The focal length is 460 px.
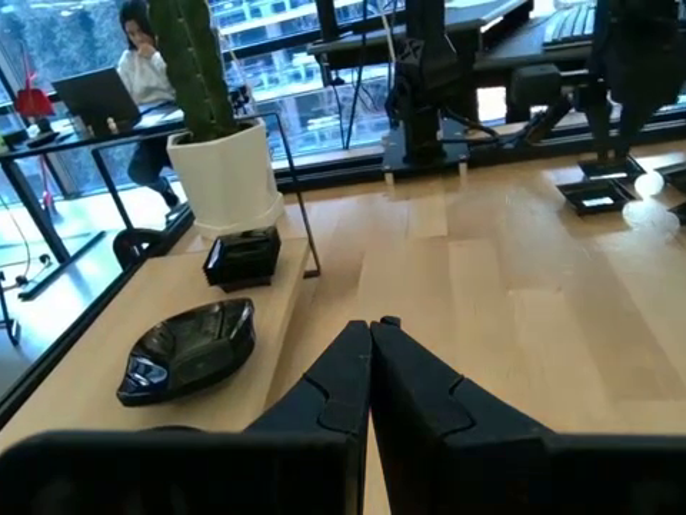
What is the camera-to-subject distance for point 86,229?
10.724 ft

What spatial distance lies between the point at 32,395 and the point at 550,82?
22.47 inches

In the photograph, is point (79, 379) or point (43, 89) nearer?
point (79, 379)

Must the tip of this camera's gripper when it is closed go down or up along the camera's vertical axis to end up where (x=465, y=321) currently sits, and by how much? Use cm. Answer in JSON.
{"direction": "down", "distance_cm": 3.6}

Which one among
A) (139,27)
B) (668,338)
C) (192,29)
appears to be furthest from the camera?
(139,27)

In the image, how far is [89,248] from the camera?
298.8 cm

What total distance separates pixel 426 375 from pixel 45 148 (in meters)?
2.415

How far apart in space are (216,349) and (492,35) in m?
1.137

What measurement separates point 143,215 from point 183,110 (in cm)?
265.6

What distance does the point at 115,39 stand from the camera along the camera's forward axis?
3163mm

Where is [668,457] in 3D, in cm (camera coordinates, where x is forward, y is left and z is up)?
(3.5, -2.4, -1.5)

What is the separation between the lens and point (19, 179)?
8.528ft

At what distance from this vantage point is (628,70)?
0.394m

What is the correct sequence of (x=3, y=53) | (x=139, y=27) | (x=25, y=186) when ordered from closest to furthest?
(x=139, y=27)
(x=25, y=186)
(x=3, y=53)

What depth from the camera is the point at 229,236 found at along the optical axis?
1.473 ft

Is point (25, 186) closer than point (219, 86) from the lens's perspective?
No

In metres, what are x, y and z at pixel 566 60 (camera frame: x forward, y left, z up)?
(0.948, -0.451, 0.397)

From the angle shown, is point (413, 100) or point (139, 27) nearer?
point (413, 100)

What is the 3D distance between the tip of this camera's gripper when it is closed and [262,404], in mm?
225

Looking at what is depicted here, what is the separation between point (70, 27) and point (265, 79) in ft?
4.652

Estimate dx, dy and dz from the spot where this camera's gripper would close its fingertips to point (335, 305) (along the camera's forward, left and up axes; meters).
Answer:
(0.361, 0.015, -0.029)

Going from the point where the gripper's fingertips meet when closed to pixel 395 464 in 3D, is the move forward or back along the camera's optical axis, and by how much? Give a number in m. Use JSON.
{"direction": "back", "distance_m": 0.029}

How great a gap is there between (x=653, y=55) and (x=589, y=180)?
205 millimetres

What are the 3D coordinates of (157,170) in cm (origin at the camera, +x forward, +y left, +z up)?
(249.6, 101.4, 47.2)

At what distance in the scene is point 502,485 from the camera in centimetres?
4.3

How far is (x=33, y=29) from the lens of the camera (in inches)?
125.92

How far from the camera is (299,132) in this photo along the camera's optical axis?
3.332 m
